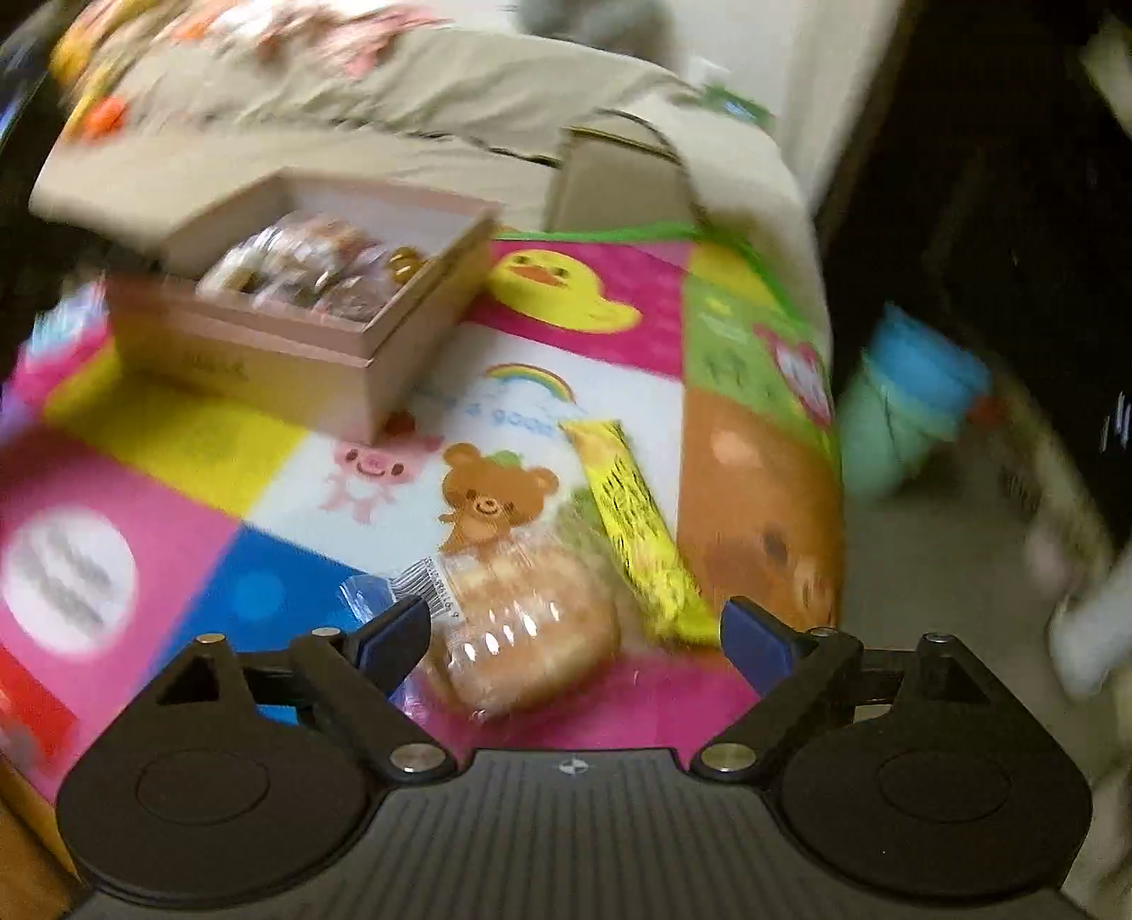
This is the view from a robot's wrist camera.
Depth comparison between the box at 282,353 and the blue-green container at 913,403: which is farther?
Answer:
the blue-green container
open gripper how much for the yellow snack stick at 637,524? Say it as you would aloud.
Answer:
one inch
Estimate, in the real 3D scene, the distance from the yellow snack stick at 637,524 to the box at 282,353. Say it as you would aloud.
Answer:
seven inches
